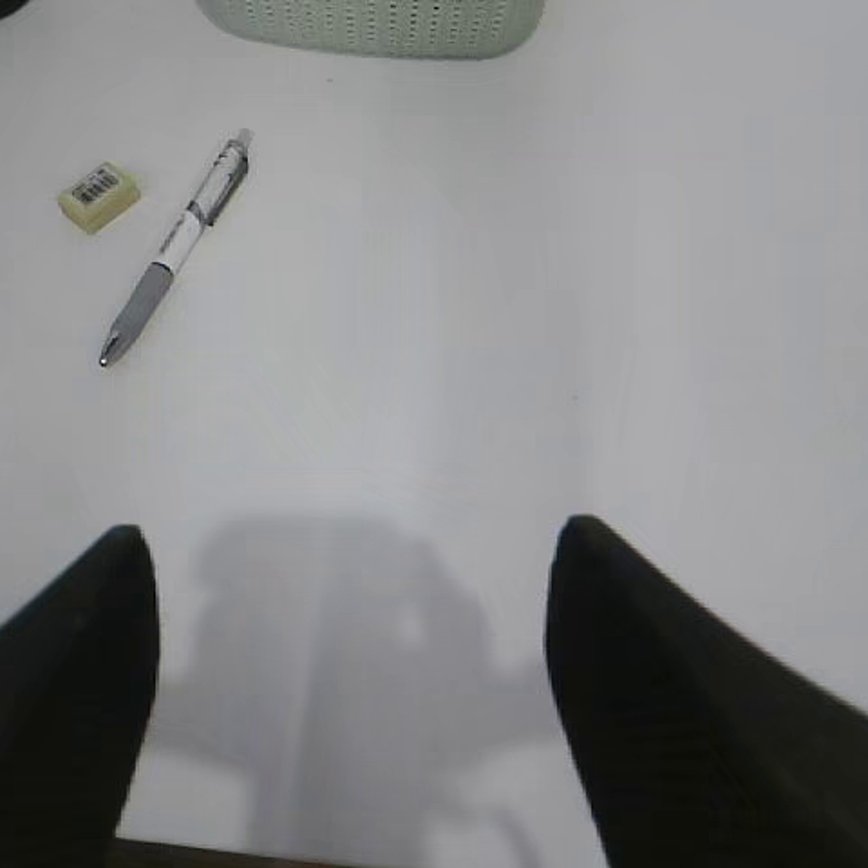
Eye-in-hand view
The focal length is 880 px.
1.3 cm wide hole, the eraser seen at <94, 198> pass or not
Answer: No
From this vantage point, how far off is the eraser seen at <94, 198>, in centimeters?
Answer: 41.4 cm or so.
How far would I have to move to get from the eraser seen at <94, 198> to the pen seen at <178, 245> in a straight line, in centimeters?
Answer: That's roughly 4.7 cm.
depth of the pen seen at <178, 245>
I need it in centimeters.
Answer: Looks like 40.5 cm.
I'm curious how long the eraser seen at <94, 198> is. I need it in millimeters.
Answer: Best guess, 36 mm.
